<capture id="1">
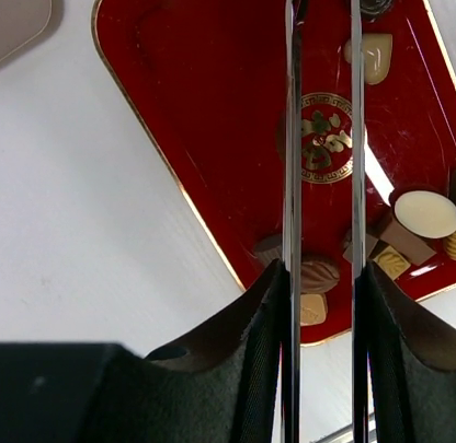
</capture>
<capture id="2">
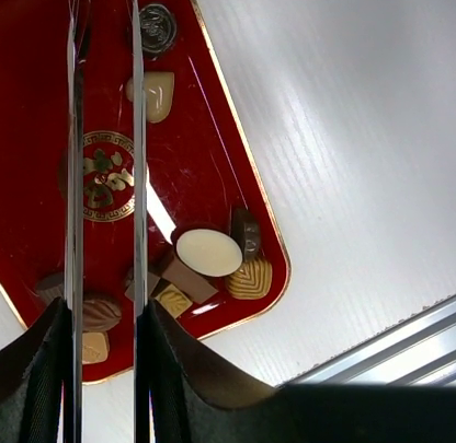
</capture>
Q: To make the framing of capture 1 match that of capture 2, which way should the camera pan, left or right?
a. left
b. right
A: b
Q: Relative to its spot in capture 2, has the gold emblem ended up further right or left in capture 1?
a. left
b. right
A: b
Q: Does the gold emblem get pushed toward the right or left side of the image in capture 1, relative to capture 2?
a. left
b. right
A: b
